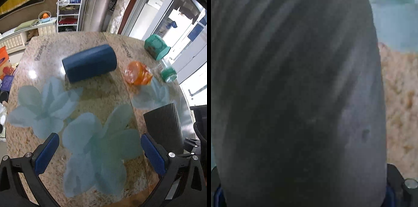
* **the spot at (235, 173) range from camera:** 5.8 centimetres.
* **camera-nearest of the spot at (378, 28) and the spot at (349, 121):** The spot at (349, 121).
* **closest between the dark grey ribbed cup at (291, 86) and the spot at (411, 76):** The dark grey ribbed cup at (291, 86).
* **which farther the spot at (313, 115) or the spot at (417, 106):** The spot at (417, 106).
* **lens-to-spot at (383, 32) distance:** 12.5 centimetres.
